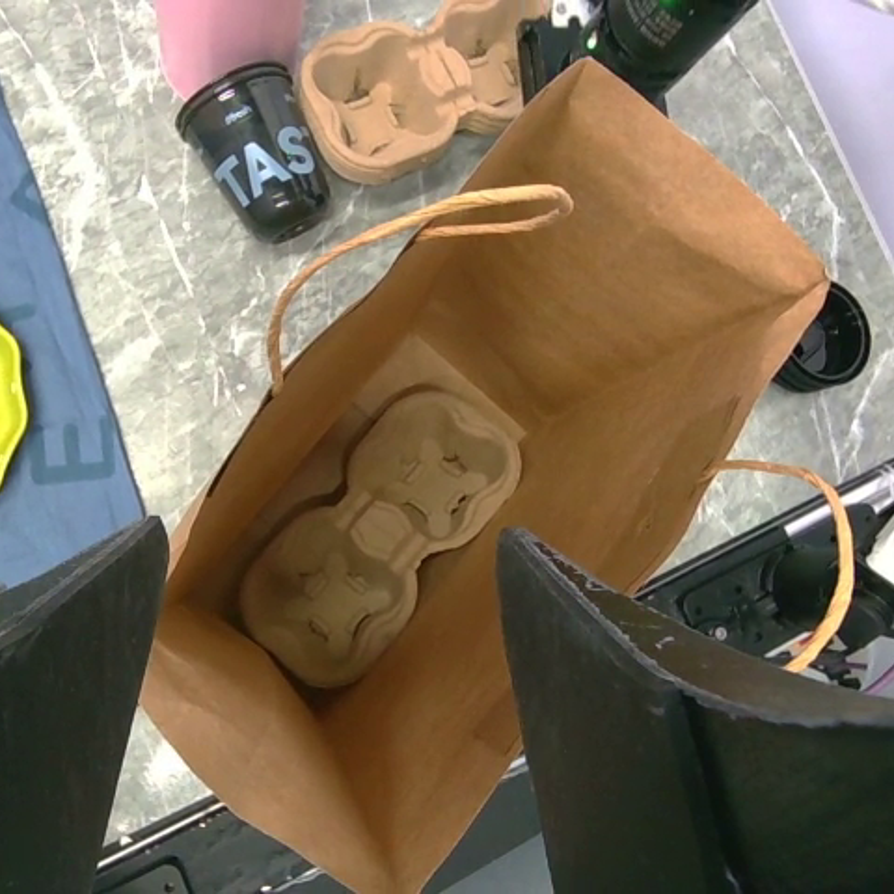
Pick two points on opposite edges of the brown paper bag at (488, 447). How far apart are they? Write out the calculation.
True size ~ 27.5 cm
Opposite edges: (227, 804), (705, 152)
Apparent size = sqrt((705 - 227)**2 + (804 - 152)**2) = 808 px
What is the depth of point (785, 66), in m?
0.667
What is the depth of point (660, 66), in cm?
35.8
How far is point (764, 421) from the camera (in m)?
0.611
